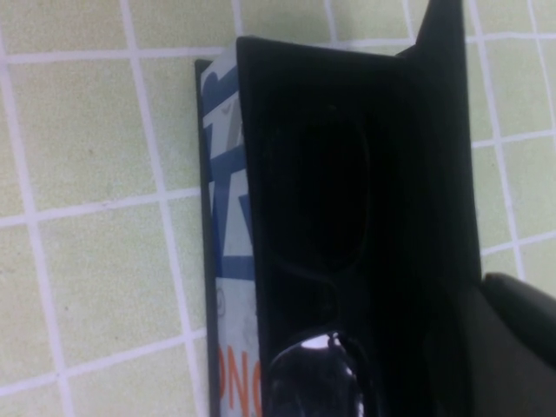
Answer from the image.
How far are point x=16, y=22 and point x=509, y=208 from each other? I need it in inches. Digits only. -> 8.3
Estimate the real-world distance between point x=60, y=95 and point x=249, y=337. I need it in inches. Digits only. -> 3.8
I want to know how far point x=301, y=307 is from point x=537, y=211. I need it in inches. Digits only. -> 5.4
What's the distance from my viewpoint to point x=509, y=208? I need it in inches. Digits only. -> 9.6
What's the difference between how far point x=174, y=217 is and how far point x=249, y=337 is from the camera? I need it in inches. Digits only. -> 0.9
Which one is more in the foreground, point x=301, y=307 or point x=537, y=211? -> point x=301, y=307
